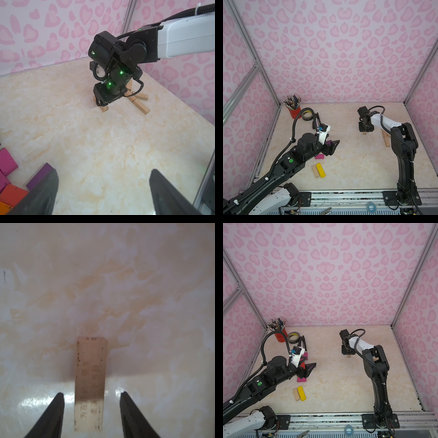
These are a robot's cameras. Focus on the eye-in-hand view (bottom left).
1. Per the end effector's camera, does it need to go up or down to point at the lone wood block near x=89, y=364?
Nudge it up.
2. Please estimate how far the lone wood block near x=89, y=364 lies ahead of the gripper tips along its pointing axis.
0.5 in or so.
